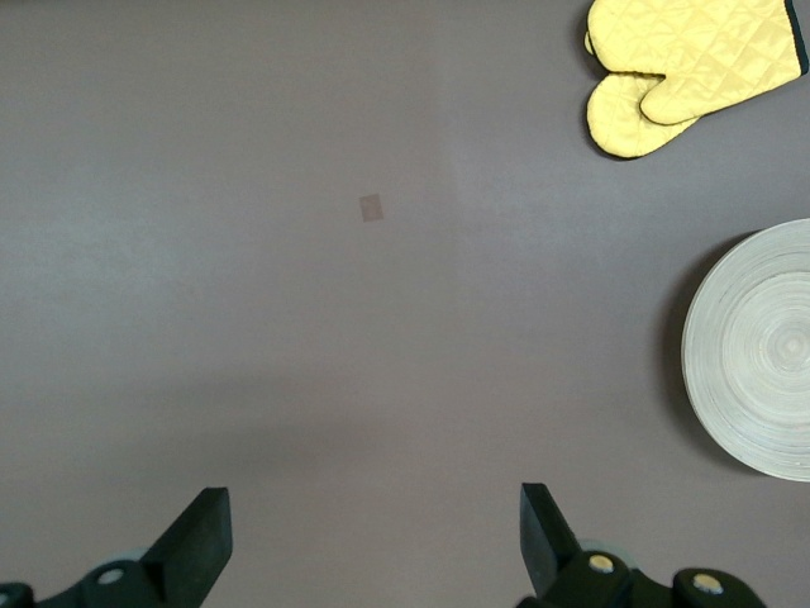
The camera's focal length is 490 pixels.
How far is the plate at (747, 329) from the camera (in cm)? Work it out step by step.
Physical size ≈ 25.6 cm
Opposite edges: (746, 240), (746, 462)
Size in pixels = 462 - 240 = 222 px
Distance = focal length × physical size / size in pixels = 490 × 25.6 / 222 = 56.5 cm
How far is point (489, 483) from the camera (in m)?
0.595
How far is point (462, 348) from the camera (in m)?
0.586
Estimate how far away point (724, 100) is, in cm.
54.8
